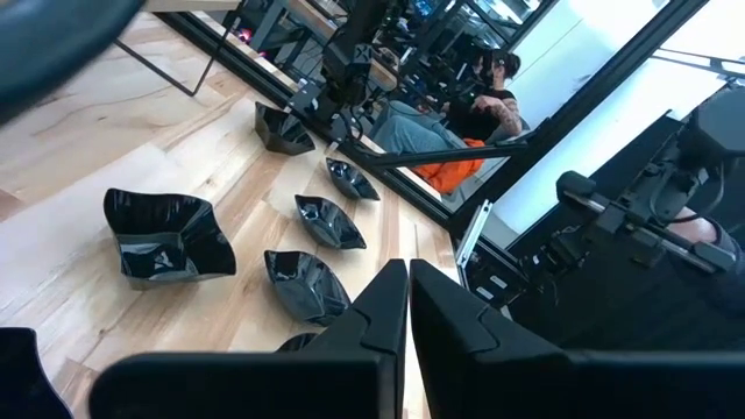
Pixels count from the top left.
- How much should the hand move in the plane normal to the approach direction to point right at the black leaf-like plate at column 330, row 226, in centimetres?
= 7 to the left, 12 down
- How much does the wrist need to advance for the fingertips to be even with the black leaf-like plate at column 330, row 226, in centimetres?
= 35
